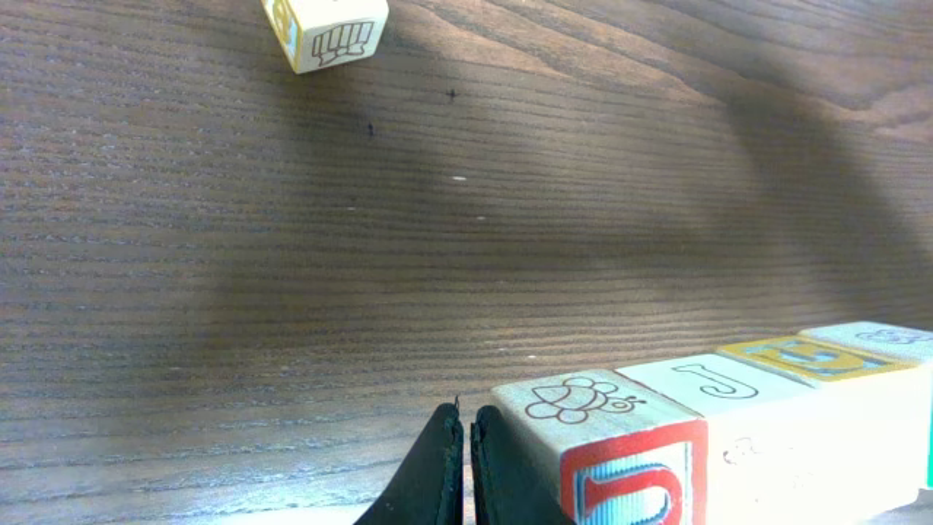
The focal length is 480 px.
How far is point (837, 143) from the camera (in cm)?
29.2
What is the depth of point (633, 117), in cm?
22.8
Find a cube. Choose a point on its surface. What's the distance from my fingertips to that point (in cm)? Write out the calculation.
Where the fingertips would meet: pixel (464, 431), depth ~ 9.5 cm
Cube: pixel (328, 29), depth ~ 14.9 cm
Ahead = object depth - fingertip depth = 14.9 - 9.5 = 5.4 cm
Right of the fingertips ~ -4.4 cm
Down from the fingertips ~ -10.8 cm
Total distance = sqrt(ahead**2 + right**2 + down**2) = sqrt(5.4**2 + (-4.4)**2 + (-10.8)**2) = 12.9 cm
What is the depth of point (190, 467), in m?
0.138
